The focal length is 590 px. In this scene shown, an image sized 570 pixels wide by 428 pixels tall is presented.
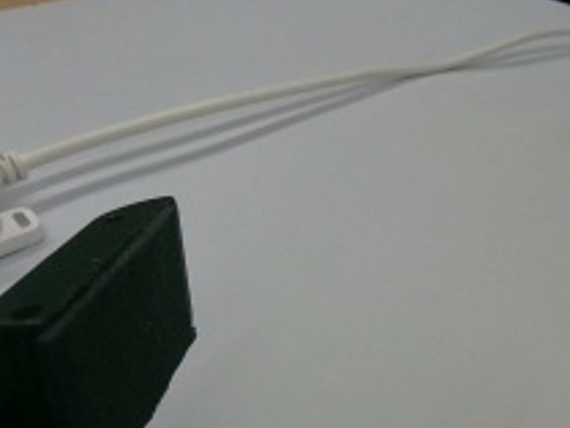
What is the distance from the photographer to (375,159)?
0.309m

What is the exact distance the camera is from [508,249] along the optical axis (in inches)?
9.96

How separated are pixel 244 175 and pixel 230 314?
9.2cm

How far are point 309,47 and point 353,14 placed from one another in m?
0.088

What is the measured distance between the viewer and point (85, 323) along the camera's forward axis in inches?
2.96

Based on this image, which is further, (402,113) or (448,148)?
(402,113)

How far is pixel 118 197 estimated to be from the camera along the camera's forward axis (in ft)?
0.898

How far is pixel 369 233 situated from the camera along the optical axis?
260 mm

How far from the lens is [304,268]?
24.0 centimetres

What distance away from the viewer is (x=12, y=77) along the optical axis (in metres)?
0.362

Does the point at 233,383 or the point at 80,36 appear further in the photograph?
the point at 80,36

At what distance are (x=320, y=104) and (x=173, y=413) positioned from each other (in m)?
0.219

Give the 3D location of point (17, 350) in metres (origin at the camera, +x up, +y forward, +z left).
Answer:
(-0.015, 0.069, 0.029)

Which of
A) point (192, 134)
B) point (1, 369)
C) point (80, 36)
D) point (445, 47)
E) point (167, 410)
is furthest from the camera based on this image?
point (445, 47)

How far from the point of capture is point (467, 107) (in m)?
0.365

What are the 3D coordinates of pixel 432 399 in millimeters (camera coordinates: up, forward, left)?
(-62, 188, -49)

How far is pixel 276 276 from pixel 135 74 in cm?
19.5

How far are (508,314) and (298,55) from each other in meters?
0.254

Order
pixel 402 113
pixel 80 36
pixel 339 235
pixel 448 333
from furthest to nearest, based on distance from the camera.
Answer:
pixel 80 36 > pixel 402 113 > pixel 339 235 > pixel 448 333

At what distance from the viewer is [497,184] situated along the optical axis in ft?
0.974

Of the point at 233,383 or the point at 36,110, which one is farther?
the point at 36,110

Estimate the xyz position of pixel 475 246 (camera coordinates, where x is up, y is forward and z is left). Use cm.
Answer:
(-1.4, 25.4, -8.5)

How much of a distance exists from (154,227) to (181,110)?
0.679ft
